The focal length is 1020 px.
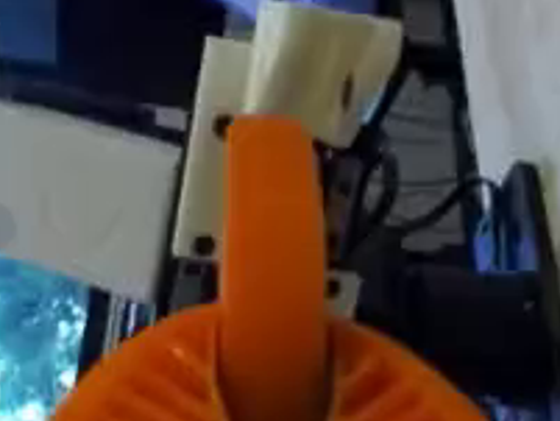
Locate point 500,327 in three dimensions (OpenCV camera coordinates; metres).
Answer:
(0.105, 0.056, 0.483)

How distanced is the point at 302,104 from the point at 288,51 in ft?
0.054

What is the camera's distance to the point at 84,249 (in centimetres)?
36.4

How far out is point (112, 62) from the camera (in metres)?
2.177

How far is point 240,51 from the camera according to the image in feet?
1.055

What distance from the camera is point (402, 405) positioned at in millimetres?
144

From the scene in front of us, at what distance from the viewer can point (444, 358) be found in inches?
18.85

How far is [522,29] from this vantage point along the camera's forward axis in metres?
0.614

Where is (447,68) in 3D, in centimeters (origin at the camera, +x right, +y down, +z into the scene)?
(17.4, -14.7, 108.5)

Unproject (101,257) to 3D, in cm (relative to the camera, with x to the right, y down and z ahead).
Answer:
(-6.4, 1.7, 36.2)

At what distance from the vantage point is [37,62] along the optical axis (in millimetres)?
3216

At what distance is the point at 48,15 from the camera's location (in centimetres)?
335.2

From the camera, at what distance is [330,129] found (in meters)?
0.308
